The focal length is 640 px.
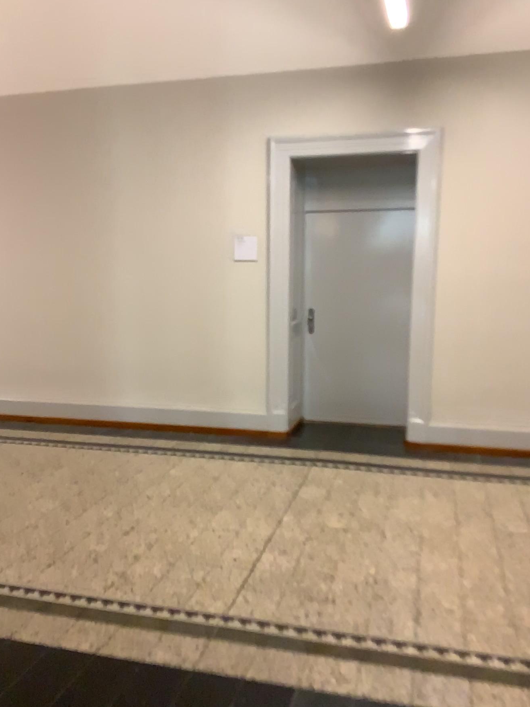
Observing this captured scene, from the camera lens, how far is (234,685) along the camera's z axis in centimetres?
231

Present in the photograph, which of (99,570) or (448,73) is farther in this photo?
(448,73)

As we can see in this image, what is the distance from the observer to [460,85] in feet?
15.8

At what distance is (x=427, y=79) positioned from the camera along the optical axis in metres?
4.96

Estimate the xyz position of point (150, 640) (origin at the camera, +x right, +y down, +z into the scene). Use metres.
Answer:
(-0.46, 1.16, 2.59)

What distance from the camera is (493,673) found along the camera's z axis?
2.39m

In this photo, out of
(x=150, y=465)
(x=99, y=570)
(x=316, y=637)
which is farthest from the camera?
(x=150, y=465)

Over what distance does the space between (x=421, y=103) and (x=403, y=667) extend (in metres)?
4.07

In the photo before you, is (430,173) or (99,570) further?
(430,173)

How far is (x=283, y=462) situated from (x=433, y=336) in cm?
154

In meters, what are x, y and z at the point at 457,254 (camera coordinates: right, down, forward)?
(1.49, -0.76, 4.91)

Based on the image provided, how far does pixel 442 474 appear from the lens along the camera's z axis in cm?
461

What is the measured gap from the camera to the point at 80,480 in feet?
14.6

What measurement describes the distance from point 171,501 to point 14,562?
3.48 ft

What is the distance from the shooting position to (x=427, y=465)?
481 cm

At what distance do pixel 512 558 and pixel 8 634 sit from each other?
2428 millimetres

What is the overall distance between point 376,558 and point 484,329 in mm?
2330

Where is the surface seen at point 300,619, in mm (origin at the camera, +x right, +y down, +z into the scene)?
(155, 1146, 2750)

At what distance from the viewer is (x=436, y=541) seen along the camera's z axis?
3.52 meters

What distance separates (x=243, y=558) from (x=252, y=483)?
1.13m

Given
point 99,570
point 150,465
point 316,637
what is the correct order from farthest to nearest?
point 150,465 > point 99,570 > point 316,637

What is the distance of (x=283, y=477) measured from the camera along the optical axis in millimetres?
4562
